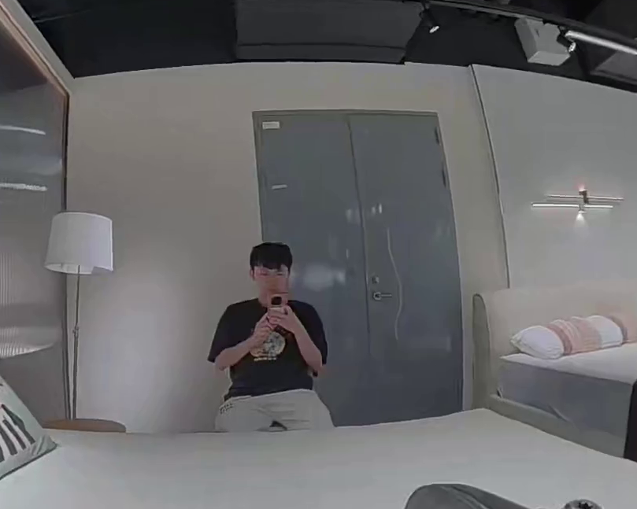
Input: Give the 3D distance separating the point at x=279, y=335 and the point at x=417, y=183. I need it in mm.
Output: 1900 mm
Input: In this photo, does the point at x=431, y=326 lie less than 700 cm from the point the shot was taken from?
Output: Yep
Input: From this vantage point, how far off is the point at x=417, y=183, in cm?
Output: 337 cm
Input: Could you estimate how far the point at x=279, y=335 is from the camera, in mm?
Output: 1962 mm
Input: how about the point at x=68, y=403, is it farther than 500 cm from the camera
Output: Nope
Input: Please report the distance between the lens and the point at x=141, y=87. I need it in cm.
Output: 307 cm
